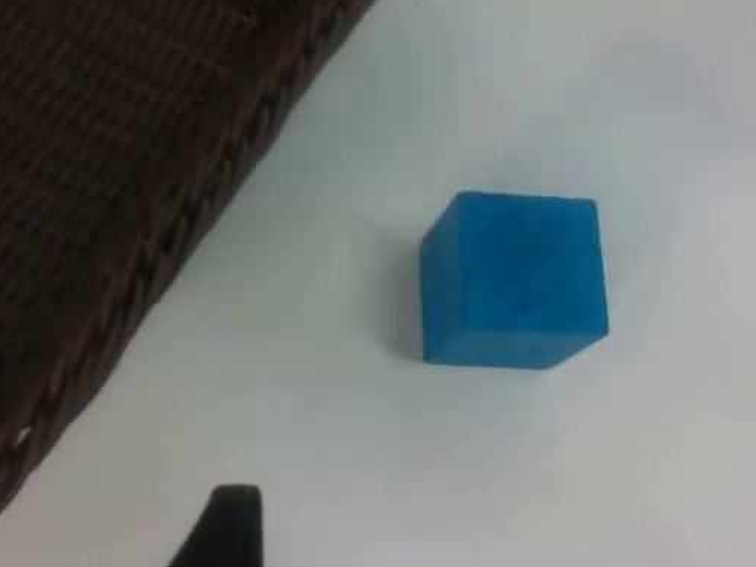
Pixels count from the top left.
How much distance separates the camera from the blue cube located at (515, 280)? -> About 301 millimetres
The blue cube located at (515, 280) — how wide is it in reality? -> About 66 millimetres
